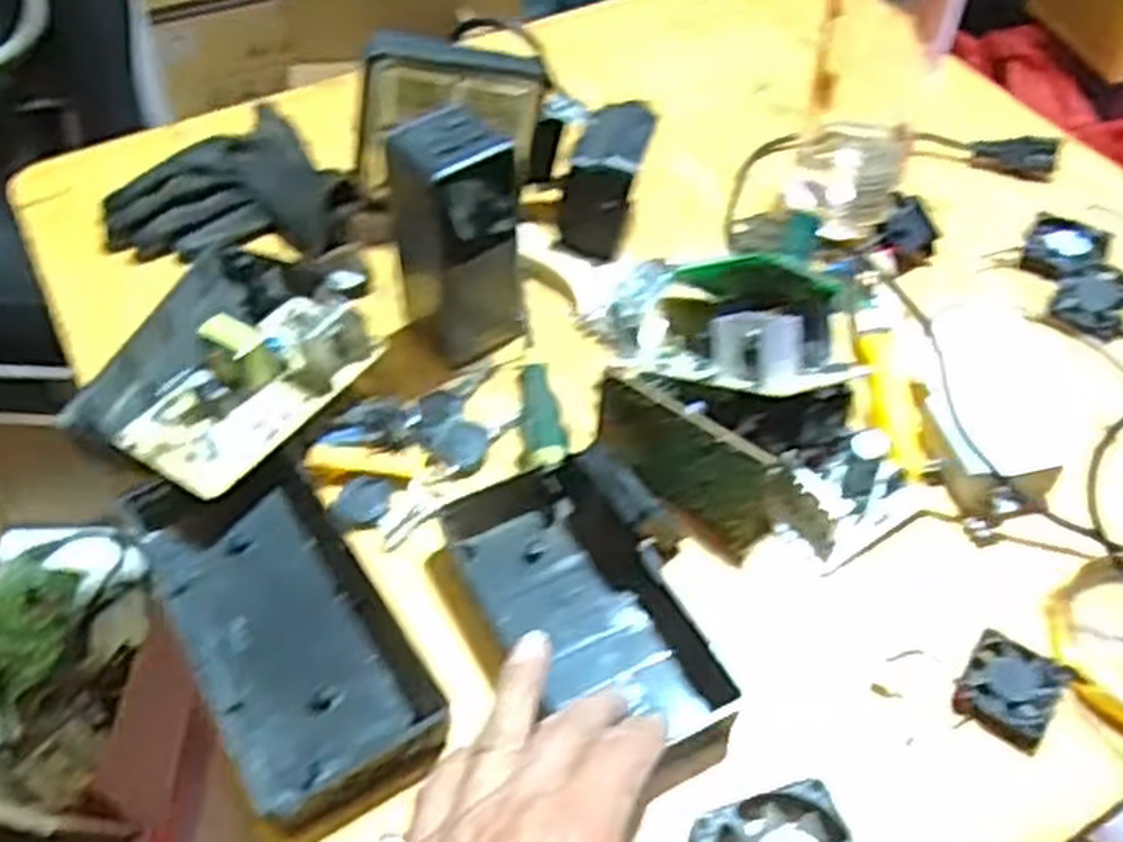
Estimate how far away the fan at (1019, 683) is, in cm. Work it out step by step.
Edge pixels: (965, 665), (1054, 713)
Real size ≈ 4.4 cm
Apparent size = sqrt((1054 - 965)^2 + (713 - 665)^2) = 101 px
Focal length ≈ 1060 px
Depth = focal length * real size / apparent size = 1060 * 4.4 / 101 = 46.2 cm
